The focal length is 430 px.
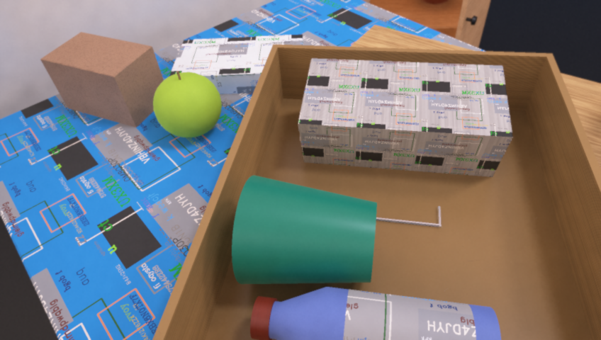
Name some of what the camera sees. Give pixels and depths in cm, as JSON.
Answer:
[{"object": "cup", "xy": [301, 235], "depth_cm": 31.0}, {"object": "bottle", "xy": [369, 318], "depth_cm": 28.4}, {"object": "hex key", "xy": [417, 223], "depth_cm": 39.9}, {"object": "box", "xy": [405, 116], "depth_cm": 40.7}]

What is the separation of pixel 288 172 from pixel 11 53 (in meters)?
0.422

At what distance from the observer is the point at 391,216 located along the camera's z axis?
1.343ft

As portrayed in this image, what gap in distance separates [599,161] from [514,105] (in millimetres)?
104

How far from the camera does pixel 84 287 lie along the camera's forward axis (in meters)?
0.380

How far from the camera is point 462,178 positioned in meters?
0.437

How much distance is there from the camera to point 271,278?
1.065 feet

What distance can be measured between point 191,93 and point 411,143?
0.235 meters

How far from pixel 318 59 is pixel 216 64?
0.542ft

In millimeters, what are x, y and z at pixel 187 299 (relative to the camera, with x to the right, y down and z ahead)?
(-78, 89, 297)

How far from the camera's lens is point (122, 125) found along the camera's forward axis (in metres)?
0.535

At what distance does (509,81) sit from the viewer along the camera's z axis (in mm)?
477

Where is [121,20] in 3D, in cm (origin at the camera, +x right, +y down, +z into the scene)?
(-26.9, -22.4, 65.2)

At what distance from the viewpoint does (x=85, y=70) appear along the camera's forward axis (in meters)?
0.491

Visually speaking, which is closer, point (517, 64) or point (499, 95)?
point (499, 95)

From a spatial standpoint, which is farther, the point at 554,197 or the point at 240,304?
the point at 554,197

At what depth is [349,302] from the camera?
11.55 inches

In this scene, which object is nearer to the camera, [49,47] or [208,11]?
[49,47]
